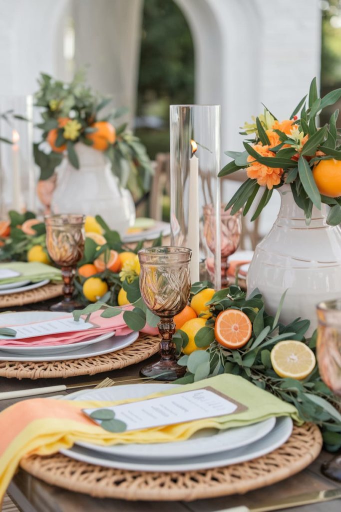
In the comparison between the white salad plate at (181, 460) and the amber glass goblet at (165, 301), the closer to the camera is the white salad plate.
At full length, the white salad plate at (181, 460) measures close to 0.24m.
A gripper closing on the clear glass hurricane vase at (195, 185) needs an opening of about 0.08m.
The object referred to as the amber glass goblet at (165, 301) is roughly 0.18m long.
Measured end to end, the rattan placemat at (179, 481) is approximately 0.31m.
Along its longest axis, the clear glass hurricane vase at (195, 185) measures 0.28m.
